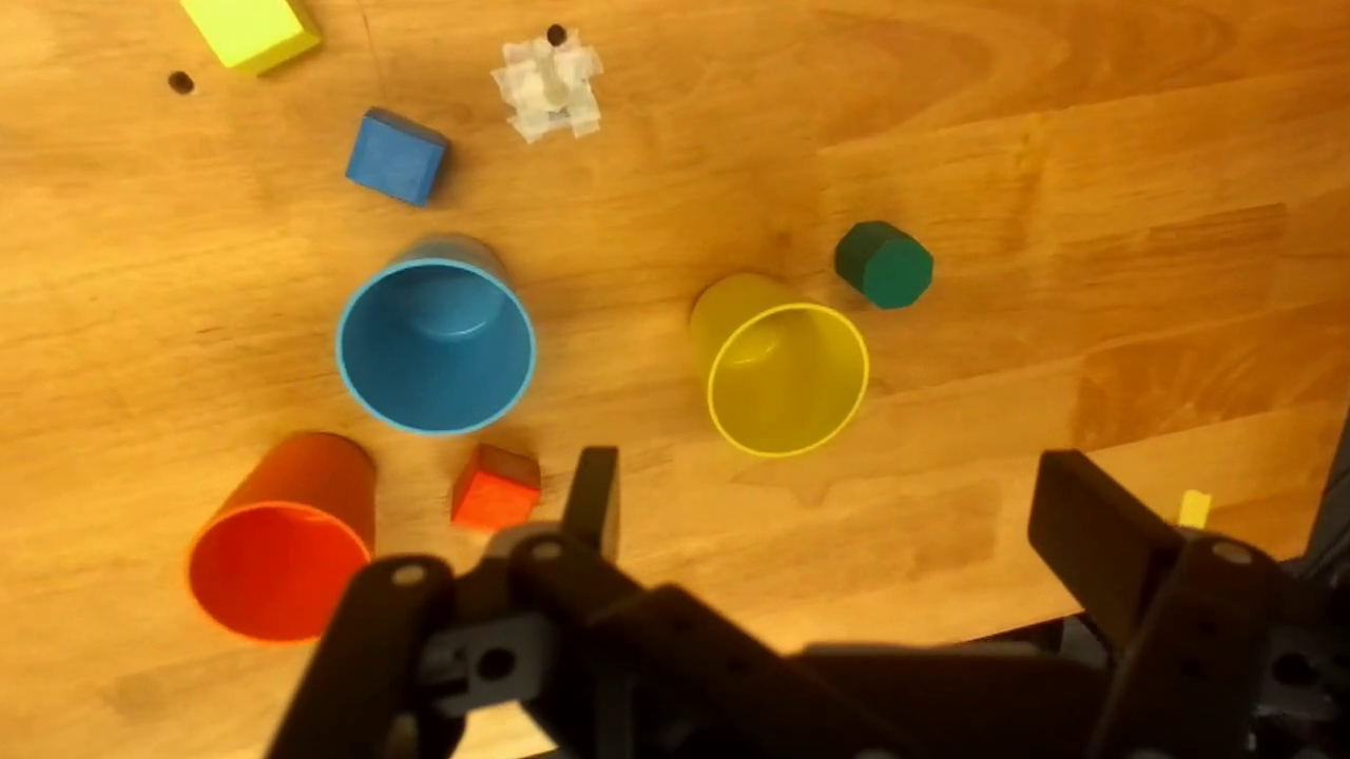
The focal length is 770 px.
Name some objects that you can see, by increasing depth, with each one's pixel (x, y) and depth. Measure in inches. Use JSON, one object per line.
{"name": "blue block", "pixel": [392, 155], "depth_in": 13.1}
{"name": "green block", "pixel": [883, 263], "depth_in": 15.5}
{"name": "blue cup", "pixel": [438, 342], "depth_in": 15.5}
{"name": "orange cup", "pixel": [281, 552], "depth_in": 15.6}
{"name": "red block", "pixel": [497, 489], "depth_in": 16.2}
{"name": "yellow cup", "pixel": [783, 371], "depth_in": 16.6}
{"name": "yellow block", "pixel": [1195, 506], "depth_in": 22.5}

